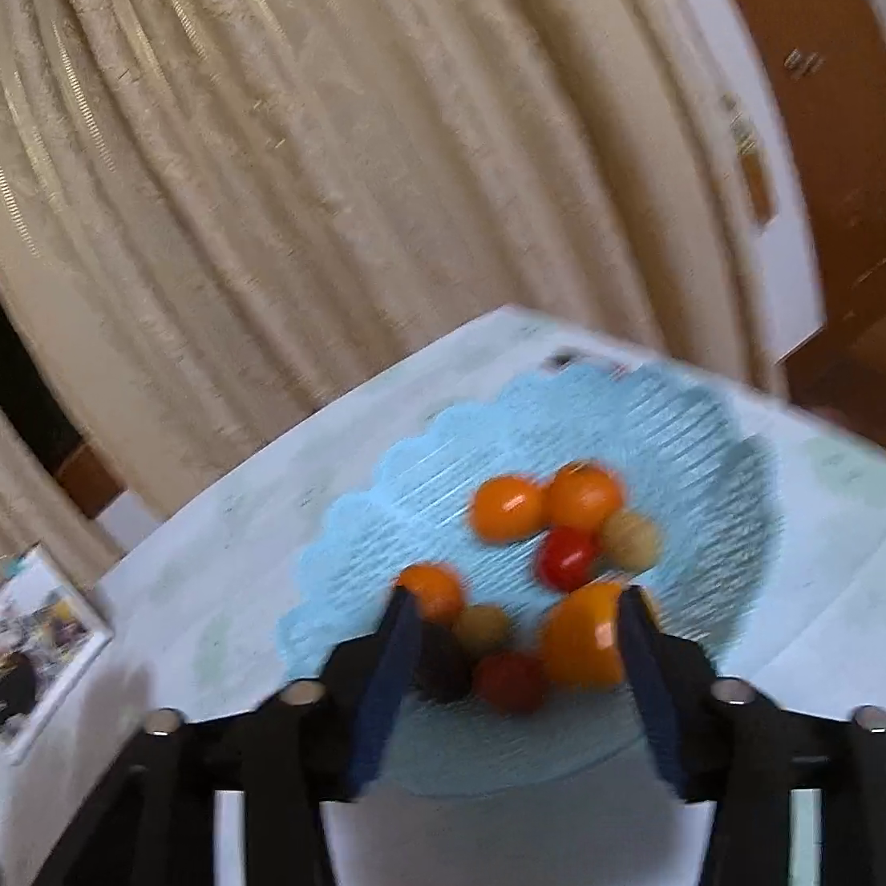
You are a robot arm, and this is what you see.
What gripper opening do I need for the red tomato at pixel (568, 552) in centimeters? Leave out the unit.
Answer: 2.5
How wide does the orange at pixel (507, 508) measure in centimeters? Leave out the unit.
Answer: 3.8
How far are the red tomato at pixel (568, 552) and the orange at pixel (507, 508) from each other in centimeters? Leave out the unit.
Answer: 4.6
